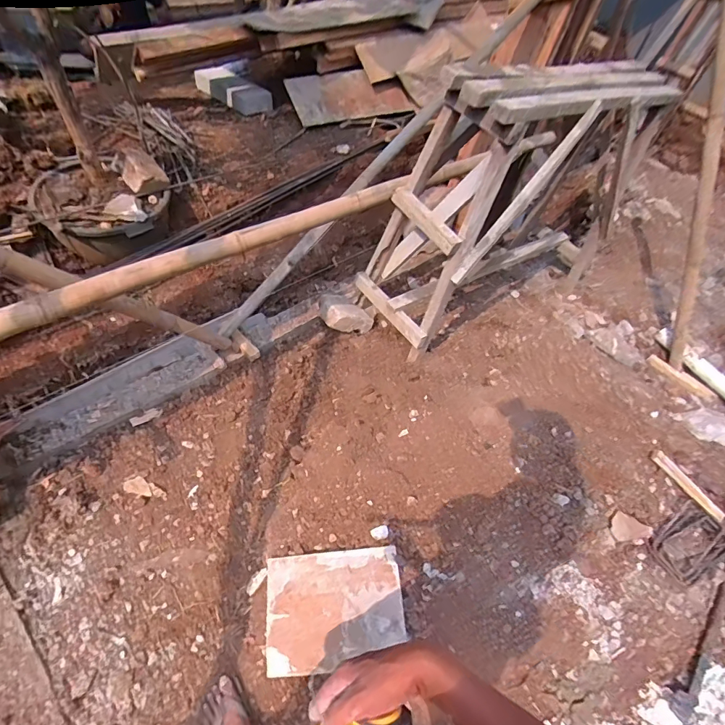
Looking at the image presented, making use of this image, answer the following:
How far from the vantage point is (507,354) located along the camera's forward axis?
187.5 centimetres

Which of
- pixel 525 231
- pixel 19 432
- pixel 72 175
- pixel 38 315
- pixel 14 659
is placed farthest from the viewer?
pixel 525 231

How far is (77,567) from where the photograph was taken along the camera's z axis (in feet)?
4.374

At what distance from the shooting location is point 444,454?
1.344 meters

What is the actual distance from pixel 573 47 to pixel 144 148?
82.33 inches

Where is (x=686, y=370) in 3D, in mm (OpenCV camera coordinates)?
(1807, 43, 2367)

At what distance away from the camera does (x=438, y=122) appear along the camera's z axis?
147.0 cm

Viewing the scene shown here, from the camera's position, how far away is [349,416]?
1625mm

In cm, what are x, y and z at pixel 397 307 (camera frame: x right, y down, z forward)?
(15.0, -23.4, 181.2)

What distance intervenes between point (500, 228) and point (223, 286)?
126.5 cm

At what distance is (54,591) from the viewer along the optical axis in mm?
1281

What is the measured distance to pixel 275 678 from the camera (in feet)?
3.729

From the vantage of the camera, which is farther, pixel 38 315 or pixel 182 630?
pixel 182 630

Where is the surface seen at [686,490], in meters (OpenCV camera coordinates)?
(1.005, 0.397, 1.314)

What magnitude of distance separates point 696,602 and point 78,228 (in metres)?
2.358

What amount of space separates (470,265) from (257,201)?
1.147 meters

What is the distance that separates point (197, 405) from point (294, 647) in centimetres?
97.3

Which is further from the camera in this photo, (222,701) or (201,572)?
(201,572)

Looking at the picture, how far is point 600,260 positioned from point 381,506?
211.5cm

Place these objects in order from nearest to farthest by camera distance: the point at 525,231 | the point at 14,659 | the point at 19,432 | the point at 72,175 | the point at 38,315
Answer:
the point at 38,315
the point at 14,659
the point at 19,432
the point at 72,175
the point at 525,231

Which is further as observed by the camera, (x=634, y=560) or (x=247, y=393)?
(x=247, y=393)

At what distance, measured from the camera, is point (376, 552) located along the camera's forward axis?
122.9cm

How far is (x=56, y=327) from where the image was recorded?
5.473 feet
